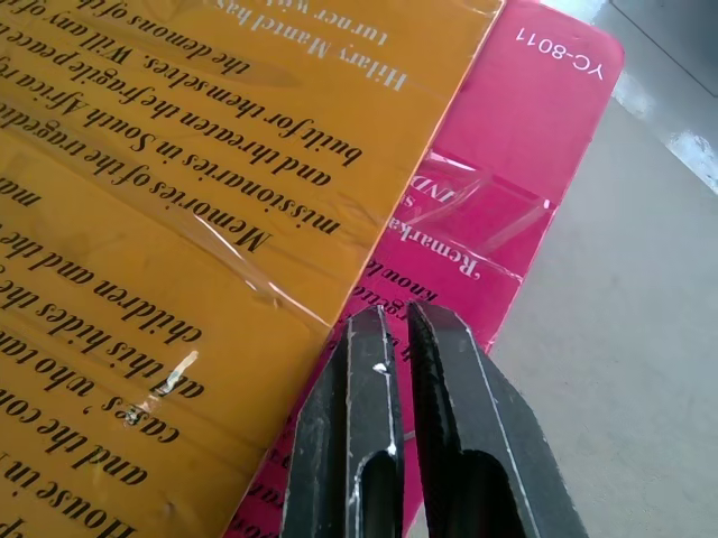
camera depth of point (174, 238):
10.2 cm
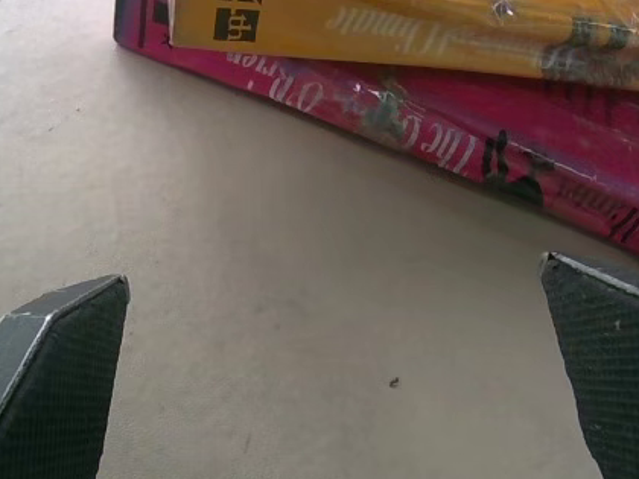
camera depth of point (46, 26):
19.1 cm
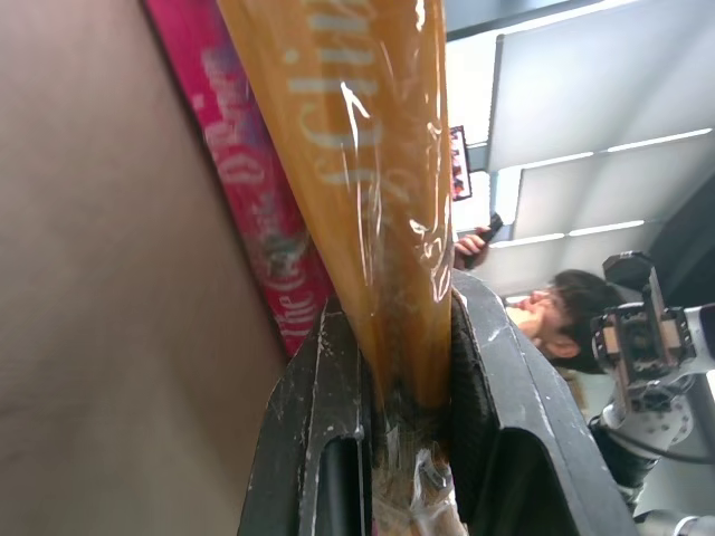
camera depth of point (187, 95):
10.8 cm
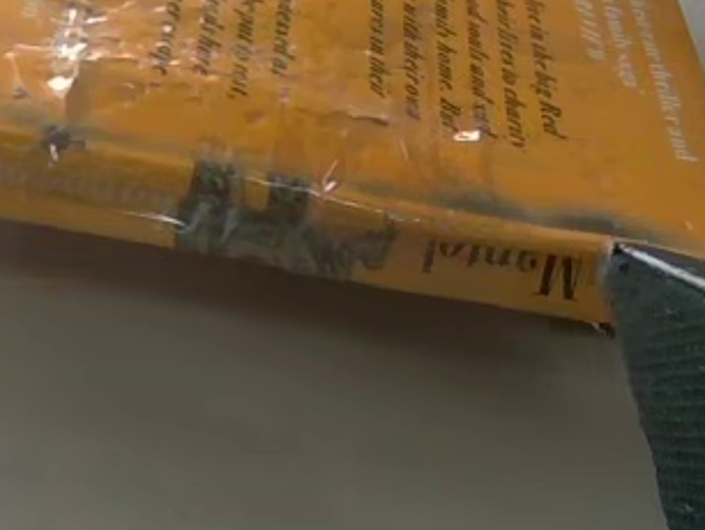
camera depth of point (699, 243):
17.9 cm
